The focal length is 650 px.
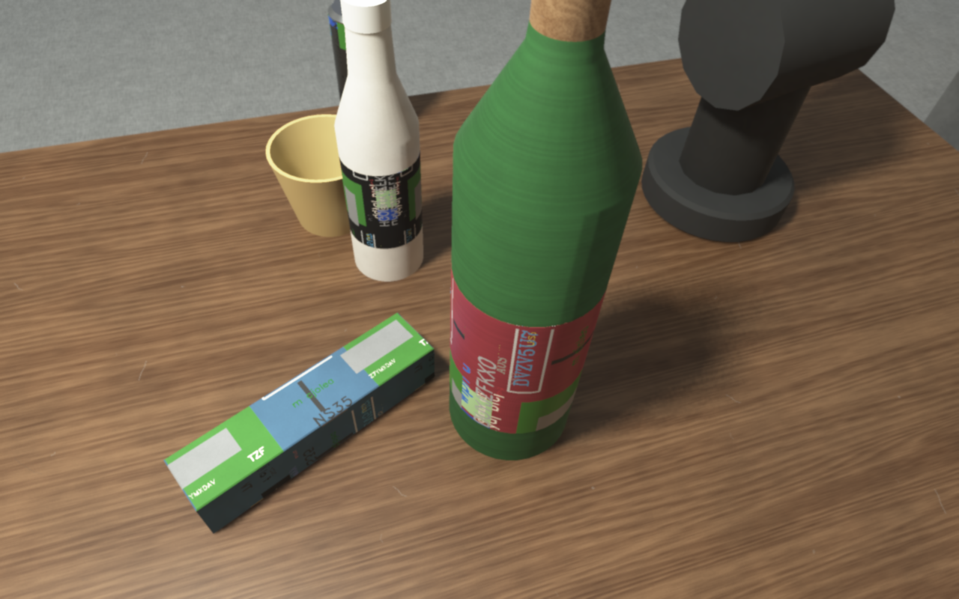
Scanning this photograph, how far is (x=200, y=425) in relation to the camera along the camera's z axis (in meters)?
0.460

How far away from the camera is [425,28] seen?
2.220 m

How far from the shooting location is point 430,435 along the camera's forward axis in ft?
1.519

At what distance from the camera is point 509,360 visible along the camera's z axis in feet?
1.178

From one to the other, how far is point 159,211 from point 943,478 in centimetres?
66.8

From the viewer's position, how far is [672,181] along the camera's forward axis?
1.963 feet

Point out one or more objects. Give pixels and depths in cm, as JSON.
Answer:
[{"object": "bottle", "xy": [536, 230], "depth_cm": 28.1}, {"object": "cup", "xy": [311, 160], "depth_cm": 59.3}]

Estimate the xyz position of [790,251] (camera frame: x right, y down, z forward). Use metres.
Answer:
(0.285, -0.044, 0.597)

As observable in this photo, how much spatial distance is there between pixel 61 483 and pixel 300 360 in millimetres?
172

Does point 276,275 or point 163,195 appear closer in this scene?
point 276,275

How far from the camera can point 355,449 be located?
45.4cm

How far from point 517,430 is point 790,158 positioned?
467 millimetres

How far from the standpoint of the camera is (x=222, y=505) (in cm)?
39.8

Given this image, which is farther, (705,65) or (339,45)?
(339,45)

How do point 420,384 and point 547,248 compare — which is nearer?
point 547,248

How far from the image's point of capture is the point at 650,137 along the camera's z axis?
698 millimetres

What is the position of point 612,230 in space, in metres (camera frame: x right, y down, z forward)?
(0.061, -0.032, 0.296)

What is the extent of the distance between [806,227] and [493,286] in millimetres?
432
